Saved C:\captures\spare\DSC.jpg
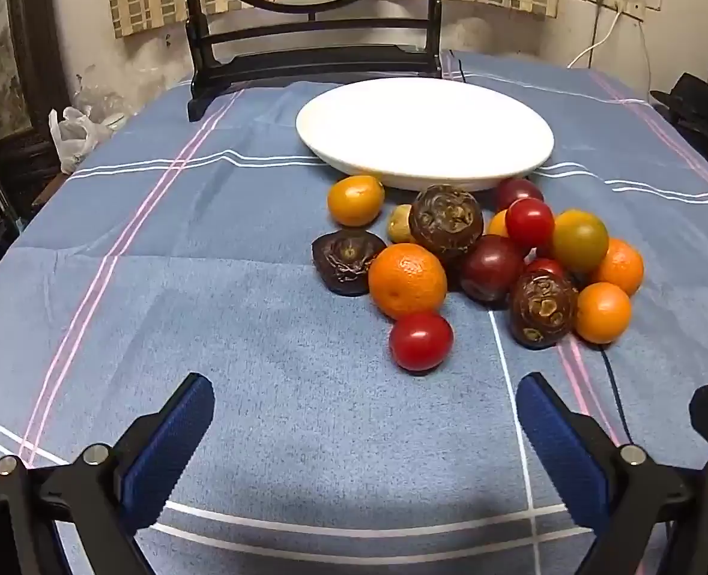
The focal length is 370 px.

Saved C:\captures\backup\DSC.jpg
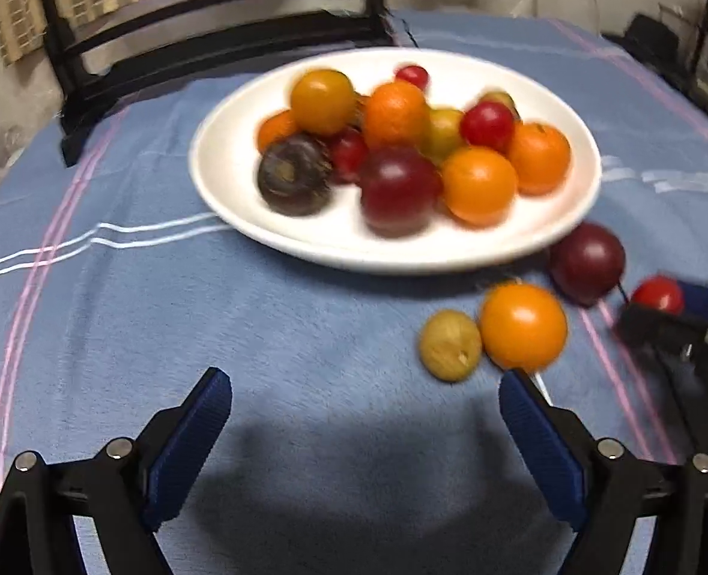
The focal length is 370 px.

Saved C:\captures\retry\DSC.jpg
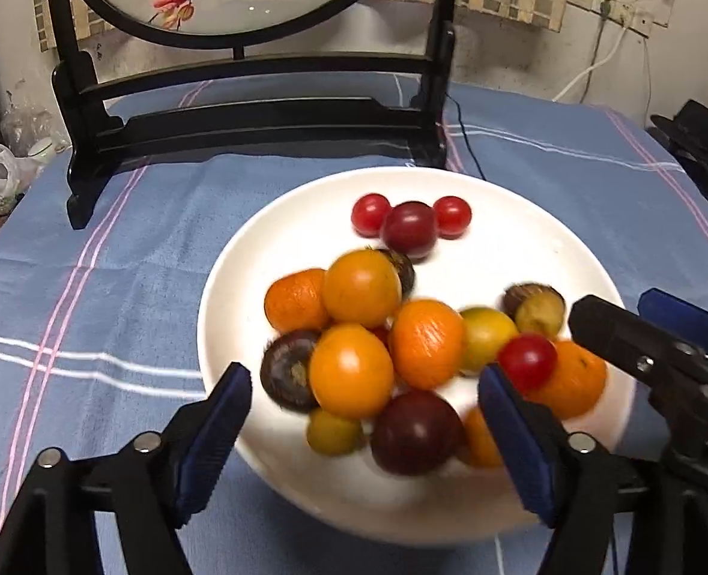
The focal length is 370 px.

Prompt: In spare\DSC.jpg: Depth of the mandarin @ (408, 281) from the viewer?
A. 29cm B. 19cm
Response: B

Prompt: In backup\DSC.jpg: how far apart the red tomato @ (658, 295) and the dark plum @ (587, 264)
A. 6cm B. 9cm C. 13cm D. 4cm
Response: D

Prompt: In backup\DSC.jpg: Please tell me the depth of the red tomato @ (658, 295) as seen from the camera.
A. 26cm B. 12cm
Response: B

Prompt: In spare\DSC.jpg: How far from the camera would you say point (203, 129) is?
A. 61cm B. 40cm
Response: B

